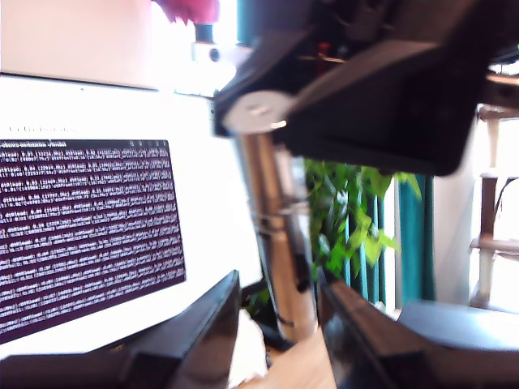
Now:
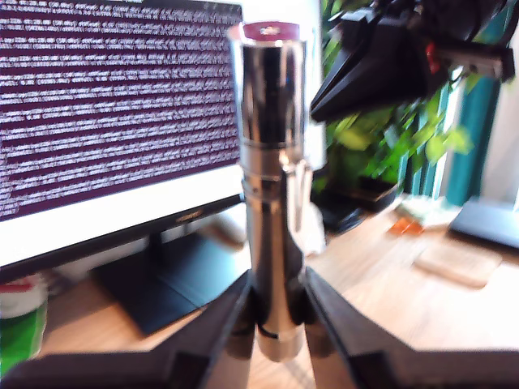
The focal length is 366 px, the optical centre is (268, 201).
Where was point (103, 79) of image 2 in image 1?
[21, 218]
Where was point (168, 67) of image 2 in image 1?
[92, 201]
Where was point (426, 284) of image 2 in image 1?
out of view
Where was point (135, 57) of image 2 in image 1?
[57, 195]
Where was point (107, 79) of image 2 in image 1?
[26, 218]
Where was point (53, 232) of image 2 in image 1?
out of view
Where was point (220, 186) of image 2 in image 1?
[149, 312]
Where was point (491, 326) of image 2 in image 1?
out of view
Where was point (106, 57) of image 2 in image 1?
[25, 198]
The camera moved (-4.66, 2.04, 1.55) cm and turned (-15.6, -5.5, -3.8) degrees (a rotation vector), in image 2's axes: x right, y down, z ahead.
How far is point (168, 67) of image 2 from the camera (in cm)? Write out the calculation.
Match in image 1: (92, 201)
Lens distortion: small
Without the rotation = (92, 201) rotated by (15.6, 5.5, 3.8) degrees = (131, 90)
Parallax in x = 131 - 168 = -37 px
Pixels from centre = 131 - 268 = -137 px
Depth = (focal length * move right - pixels from centre * move ahead) / parallax = (366 * (-4.66) - (-137) * 1.55) / (-37) = (-1705.56 - (-212.35)) / (-37) = -1493.21 / (-37) = 40.4 cm
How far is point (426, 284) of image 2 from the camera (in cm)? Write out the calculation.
Match in image 1: out of view, so can't triangulate
Depth ~ 52.7 cm
